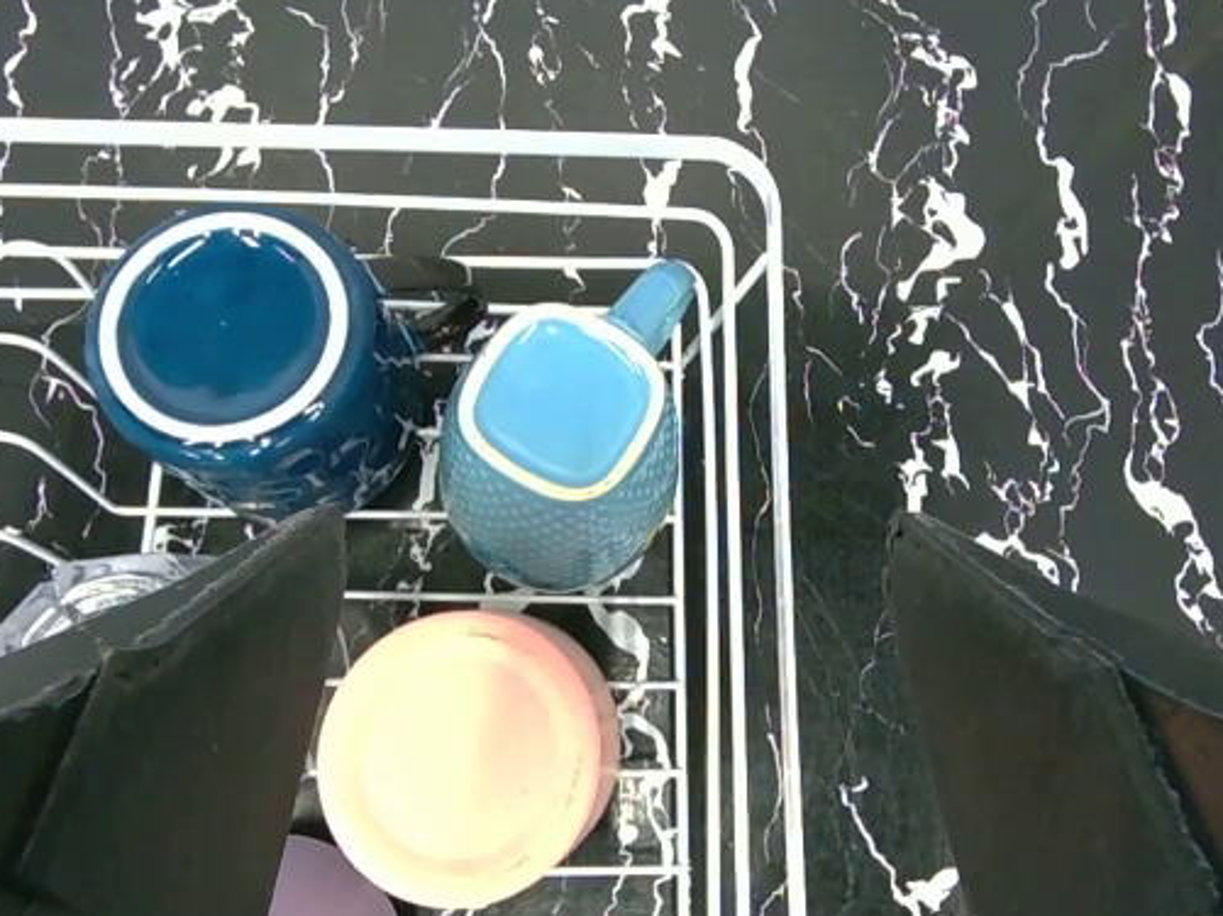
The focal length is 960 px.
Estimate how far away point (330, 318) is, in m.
0.274
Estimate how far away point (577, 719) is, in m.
0.207
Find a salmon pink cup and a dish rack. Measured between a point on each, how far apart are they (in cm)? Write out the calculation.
Salmon pink cup: pixel (467, 756), depth ≈ 20.2 cm
Dish rack: pixel (440, 142), depth ≈ 28.2 cm
Difference in the image plane ≈ 15.4 cm
Depth difference = 28.2 − 20.2 = 8.0 cm
Distance = √(difference in the image plane² + depth difference²) = √(15.4² + 8.0²) = 17.4 cm
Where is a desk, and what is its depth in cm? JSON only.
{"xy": [1048, 184], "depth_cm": 41.4}
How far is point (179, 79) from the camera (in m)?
0.411
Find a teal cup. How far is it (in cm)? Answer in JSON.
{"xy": [562, 431], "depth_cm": 25.0}
